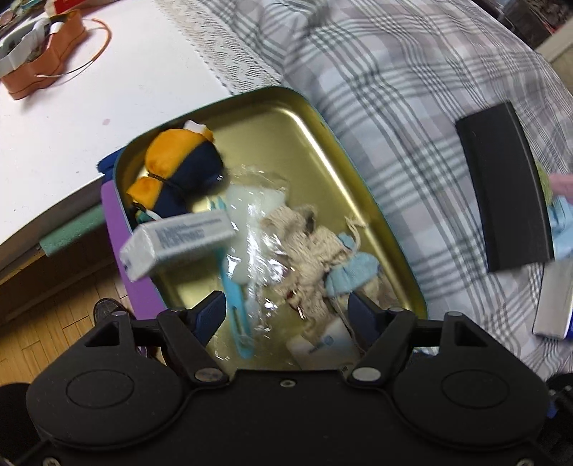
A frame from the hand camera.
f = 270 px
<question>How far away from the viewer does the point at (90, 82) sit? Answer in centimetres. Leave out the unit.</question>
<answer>24.9</answer>
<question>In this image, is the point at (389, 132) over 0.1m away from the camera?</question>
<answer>Yes</answer>
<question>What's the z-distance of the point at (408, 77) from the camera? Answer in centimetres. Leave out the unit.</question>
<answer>23.1</answer>
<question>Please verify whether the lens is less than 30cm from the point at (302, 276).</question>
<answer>Yes</answer>
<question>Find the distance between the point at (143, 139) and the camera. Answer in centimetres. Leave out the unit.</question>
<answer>19.5</answer>
